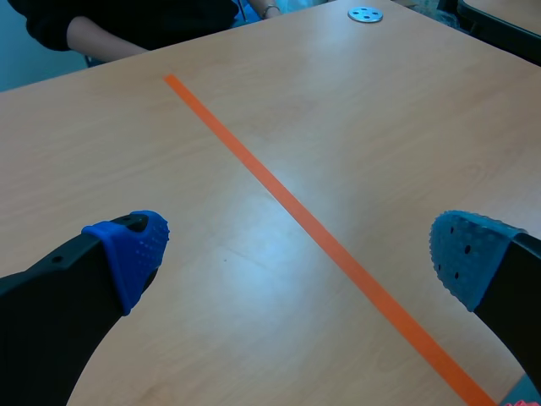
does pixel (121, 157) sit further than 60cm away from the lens no
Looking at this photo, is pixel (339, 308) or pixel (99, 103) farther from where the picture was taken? pixel (99, 103)
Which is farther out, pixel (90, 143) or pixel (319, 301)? pixel (90, 143)
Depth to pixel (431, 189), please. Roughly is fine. roughly 40cm
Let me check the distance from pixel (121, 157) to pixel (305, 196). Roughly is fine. roughly 24cm
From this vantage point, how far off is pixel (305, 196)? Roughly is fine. roughly 39cm
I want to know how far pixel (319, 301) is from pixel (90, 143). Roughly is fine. roughly 35cm
